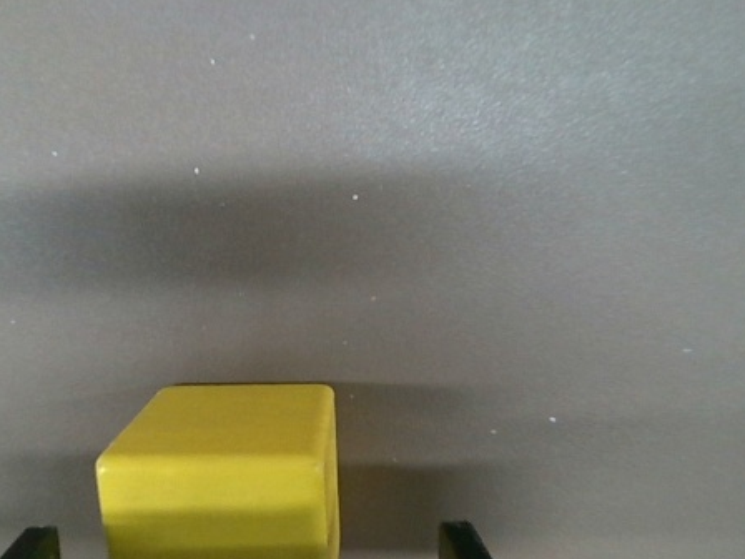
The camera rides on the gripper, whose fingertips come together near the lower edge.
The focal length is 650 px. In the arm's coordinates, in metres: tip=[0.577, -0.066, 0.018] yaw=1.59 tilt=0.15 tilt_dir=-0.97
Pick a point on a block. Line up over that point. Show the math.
Block: pixel (217, 486)
Where the gripper would land: (251, 539)
Gap right in the image ≈ -0.003 m
Gap up in the image ≈ 0.025 m
Image right, in the arm's axes = (cos(yaw), sin(yaw)) = (cos(1.59), sin(1.59)) = (-0.019, 1.000)
Image up, in the arm's axes = (-sin(yaw), cos(yaw)) = (-1.000, -0.019)
Move = gap right * image right + gap up * image up = -0.003 * (-0.019, 1.000) + 0.025 * (-1.000, -0.019) = (-0.025, -0.003) m
Goal = tip + move = (0.577, -0.066) + (-0.025, -0.003) = (0.552, -0.069) m
Length of the move = sqrt((-0.025)^2 + (-0.003)^2) = 0.025 m
Lined up before the move (within 0.02 m)? 0.025 >= 0.02, so no
